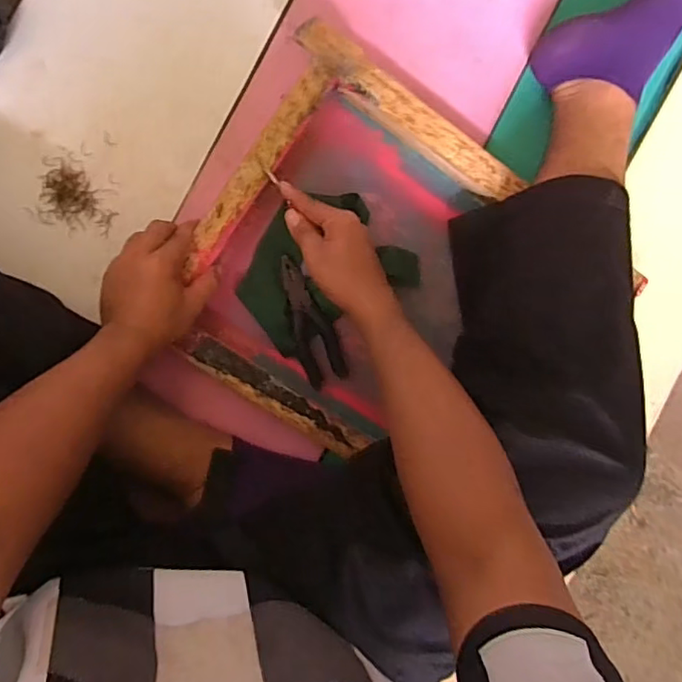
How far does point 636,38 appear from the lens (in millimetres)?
635

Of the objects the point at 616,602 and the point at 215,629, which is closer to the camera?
the point at 215,629

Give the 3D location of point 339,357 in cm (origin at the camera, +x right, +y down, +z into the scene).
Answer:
(-0.3, 1.9, 65.2)

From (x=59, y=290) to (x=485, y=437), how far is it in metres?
0.456

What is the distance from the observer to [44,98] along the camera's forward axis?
576mm

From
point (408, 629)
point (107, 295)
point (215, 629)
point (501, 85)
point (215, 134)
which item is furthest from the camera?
point (501, 85)

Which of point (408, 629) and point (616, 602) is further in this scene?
point (616, 602)

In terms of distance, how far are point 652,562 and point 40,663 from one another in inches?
28.99

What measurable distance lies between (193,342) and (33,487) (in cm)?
25.3

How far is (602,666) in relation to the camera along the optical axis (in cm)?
35.6

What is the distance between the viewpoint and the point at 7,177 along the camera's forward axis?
57.6 cm

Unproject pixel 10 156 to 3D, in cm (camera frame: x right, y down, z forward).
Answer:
(-34.2, -19.1, 57.6)

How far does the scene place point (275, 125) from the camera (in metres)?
0.604

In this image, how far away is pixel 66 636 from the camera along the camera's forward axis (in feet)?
1.060

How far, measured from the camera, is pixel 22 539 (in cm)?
36.5

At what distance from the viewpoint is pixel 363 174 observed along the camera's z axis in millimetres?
667

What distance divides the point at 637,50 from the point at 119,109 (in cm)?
56.2

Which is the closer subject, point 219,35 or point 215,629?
point 215,629

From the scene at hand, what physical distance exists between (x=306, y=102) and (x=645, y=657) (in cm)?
79.4

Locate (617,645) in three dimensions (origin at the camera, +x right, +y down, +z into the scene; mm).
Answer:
(347, 383, 747)

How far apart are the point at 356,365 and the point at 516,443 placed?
0.196m

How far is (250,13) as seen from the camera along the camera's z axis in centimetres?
61.4

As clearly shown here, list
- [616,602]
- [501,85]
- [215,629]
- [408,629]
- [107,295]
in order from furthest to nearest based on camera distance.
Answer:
[616,602], [501,85], [107,295], [408,629], [215,629]
